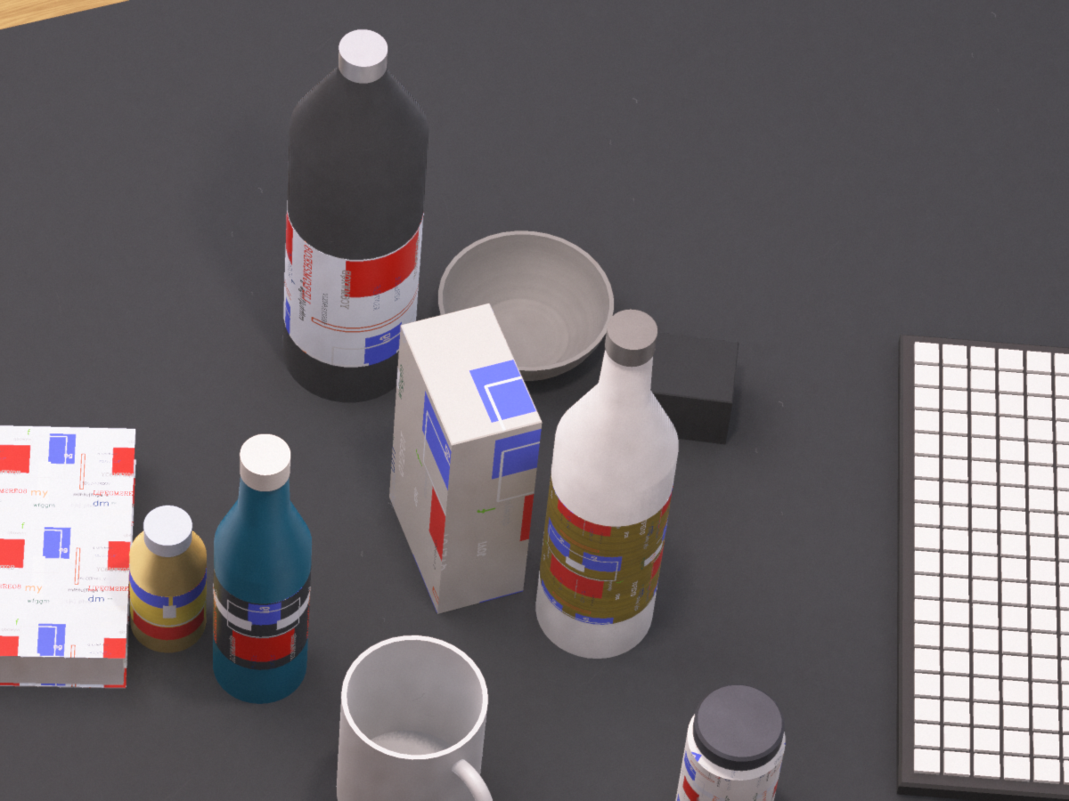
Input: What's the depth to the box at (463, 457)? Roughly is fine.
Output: Maybe 272 centimetres.
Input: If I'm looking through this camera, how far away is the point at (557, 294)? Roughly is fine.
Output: The point at (557, 294) sits about 300 centimetres away.
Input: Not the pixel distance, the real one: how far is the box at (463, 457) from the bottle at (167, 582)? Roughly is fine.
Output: My estimate is 21 centimetres.
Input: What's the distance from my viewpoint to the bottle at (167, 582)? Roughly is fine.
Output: It's 276 centimetres away.
